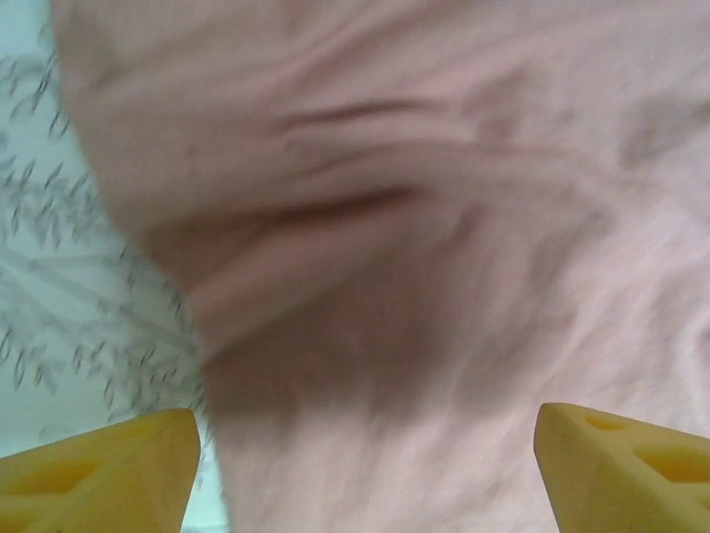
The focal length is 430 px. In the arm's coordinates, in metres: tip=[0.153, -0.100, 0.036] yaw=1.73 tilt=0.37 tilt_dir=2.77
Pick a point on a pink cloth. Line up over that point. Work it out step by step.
Pink cloth: at (425, 213)
Spot straight below the gripper: (347, 379)
Gap right in the picture ≈ 0.021 m
Gap up in the picture ≈ 0.045 m
Picture right, in the arm's axes = (cos(yaw), sin(yaw)) = (cos(1.73), sin(1.73)) = (-0.159, 0.987)
Picture up, in the arm's axes = (-sin(yaw), cos(yaw)) = (-0.987, -0.159)
Move = gap right × picture right + gap up × picture up = 0.021 × (-0.159, 0.987) + 0.045 × (-0.987, -0.159) = (-0.048, 0.014) m
Target = tip + move = (0.153, -0.100) + (-0.048, 0.014) = (0.105, -0.086) m
Length of the move = √((-0.048)² + 0.014²) = 0.050 m
Lined up before the move (within 0.02 m)? 0.050 ≥ 0.02, so no
